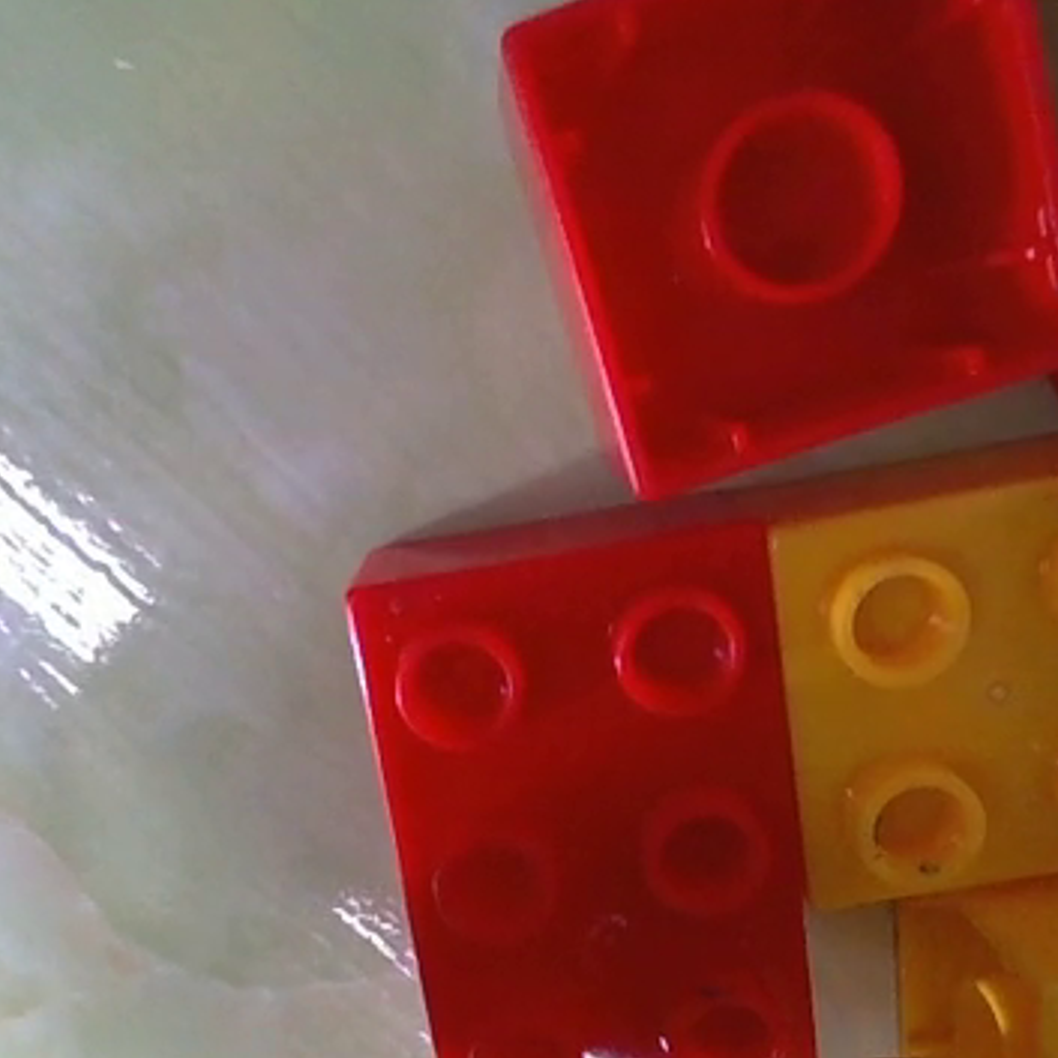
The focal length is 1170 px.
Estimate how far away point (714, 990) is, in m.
0.09
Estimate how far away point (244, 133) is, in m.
0.10
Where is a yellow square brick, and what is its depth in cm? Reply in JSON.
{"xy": [996, 609], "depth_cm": 8.5}
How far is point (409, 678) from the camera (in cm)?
8.8
